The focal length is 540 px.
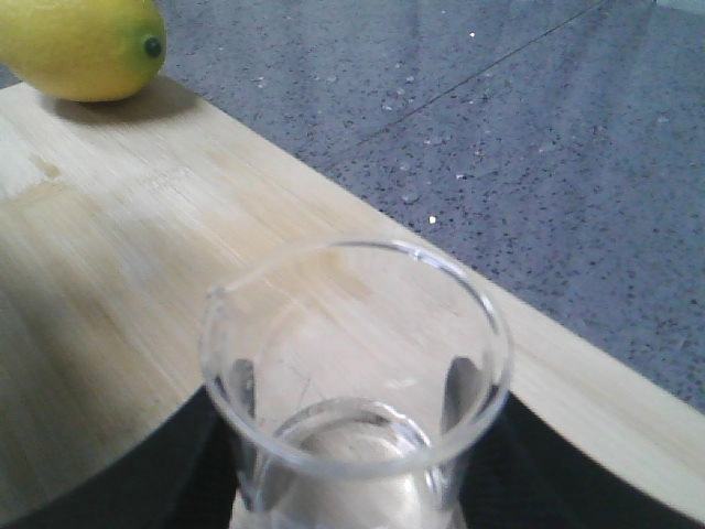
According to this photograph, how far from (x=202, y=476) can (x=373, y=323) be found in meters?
0.069

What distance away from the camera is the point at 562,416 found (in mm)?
138

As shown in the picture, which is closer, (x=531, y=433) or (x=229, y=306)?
(x=531, y=433)

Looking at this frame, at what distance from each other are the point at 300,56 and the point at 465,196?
17.0 cm

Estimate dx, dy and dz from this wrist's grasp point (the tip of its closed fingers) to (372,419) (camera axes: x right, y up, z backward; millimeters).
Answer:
(3, -5, -3)

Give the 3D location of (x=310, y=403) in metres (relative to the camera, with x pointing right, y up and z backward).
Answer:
(-0.010, -0.033, -0.118)

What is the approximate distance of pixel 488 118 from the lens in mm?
284

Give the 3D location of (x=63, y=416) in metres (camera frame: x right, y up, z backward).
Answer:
(-0.077, -0.043, -0.142)

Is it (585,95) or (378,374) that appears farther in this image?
(585,95)

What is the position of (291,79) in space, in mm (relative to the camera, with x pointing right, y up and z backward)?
(-39, 103, -322)

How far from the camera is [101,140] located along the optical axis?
242 millimetres

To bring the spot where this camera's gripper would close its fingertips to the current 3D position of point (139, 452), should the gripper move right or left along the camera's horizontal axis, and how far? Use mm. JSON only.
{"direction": "left", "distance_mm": 32}

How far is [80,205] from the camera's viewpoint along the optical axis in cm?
20.9

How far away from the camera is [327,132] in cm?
27.8

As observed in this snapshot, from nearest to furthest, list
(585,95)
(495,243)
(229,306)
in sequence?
(229,306) < (495,243) < (585,95)

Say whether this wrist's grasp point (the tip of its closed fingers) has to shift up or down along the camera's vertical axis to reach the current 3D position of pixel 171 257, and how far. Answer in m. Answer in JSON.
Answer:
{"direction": "up", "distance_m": 0.030}

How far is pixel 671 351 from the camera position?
0.173m

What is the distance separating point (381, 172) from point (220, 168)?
0.239 feet

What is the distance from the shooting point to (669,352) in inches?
6.80

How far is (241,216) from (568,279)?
12.3cm

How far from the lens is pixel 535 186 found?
9.43 inches

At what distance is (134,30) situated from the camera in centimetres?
22.8

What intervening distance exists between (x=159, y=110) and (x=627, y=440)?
0.773 feet

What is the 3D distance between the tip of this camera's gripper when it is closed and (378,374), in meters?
0.011

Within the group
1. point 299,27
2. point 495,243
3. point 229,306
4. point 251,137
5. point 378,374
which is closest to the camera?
point 378,374

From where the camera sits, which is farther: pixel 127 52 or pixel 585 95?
pixel 585 95

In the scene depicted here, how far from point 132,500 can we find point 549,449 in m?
0.058
